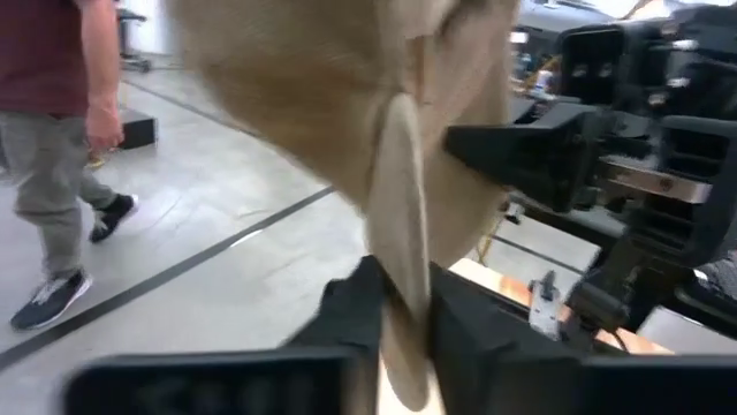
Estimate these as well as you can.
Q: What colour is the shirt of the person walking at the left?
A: Dark red or maroon
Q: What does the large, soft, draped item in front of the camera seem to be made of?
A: Fabric
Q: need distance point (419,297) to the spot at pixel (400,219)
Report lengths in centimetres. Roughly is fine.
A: Approx. 2 cm
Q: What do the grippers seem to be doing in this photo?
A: They seem to be holding up and handling a piece of cloth.
